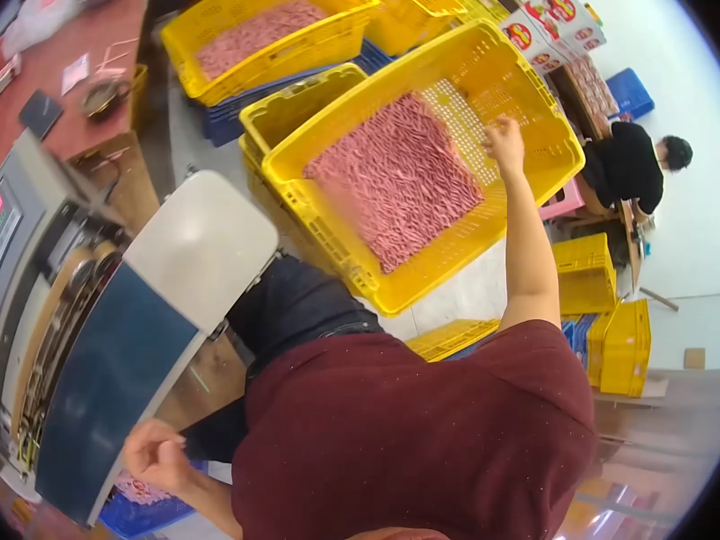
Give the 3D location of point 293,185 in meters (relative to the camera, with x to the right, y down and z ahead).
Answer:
(-0.121, -0.155, 0.481)

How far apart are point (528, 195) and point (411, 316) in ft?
2.921

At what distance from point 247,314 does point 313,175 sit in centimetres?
39.1

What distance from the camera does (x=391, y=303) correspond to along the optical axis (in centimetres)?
57.7

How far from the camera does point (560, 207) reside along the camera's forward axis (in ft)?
4.530

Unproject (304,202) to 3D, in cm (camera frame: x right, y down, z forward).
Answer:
(-10.0, -12.3, 48.7)

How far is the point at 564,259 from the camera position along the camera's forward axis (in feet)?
4.445

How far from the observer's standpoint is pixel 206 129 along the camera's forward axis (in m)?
0.805

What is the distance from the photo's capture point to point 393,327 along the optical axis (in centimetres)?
118.8

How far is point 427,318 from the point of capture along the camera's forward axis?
121.9cm

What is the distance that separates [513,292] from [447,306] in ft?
3.192

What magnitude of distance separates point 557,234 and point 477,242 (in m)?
2.344

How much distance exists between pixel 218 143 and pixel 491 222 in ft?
3.005

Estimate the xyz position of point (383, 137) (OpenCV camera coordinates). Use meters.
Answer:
(0.063, -0.338, 0.649)

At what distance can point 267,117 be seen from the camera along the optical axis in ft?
1.977

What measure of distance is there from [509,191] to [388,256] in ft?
1.269

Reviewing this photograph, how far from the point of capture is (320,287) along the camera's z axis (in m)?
0.477

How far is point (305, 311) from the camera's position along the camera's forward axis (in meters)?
0.444
